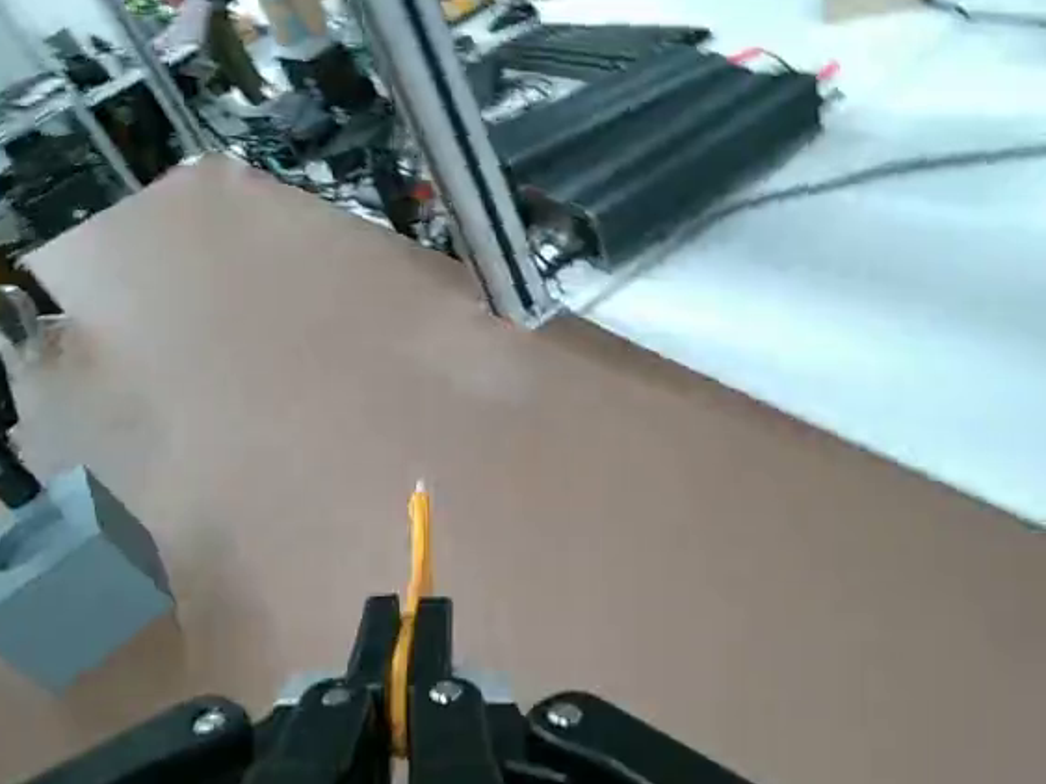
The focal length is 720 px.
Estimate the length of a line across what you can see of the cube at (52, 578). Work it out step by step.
True span ≈ 11.1 cm
Opposite edges: (7, 520), (112, 655)
Span in pixels = √((112 − 7)² + (655 − 520)²) = 171 px
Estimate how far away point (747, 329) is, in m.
0.47
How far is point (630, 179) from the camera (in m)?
0.59
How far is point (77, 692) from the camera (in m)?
0.45
